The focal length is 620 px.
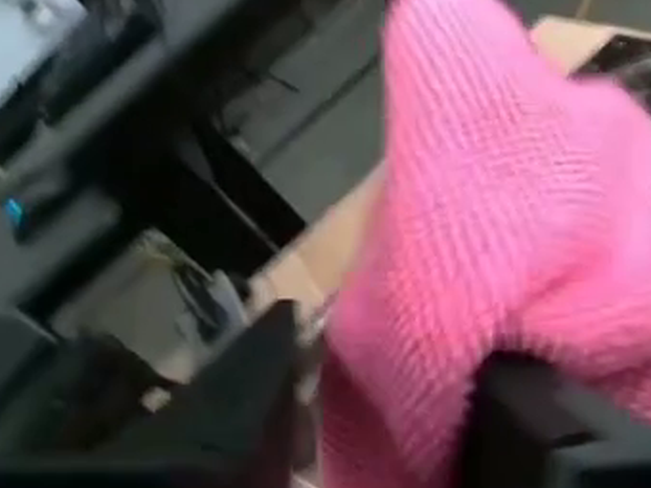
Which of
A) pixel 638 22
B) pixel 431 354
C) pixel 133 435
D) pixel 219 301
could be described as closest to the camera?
pixel 133 435

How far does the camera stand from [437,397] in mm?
86

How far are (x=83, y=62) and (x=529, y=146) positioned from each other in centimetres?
71.3

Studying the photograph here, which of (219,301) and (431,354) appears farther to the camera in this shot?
(219,301)

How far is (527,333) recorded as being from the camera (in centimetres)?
8.7

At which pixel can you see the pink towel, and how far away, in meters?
(418, 429), 0.089 meters

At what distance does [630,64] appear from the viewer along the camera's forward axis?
345 millimetres

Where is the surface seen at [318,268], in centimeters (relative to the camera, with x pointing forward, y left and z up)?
(45.4, 0.5, -1.8)

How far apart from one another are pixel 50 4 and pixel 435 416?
2.651 meters

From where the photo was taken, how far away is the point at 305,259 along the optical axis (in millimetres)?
474

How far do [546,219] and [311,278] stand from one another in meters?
0.363

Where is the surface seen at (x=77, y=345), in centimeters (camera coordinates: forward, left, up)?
(29.1, 11.7, -4.8)

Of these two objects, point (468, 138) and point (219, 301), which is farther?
point (219, 301)

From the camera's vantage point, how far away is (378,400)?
3.64 inches

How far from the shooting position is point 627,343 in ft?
0.296

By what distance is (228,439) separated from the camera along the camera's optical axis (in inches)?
2.43

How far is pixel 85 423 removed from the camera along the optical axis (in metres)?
0.271

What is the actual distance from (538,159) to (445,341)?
0.032 metres
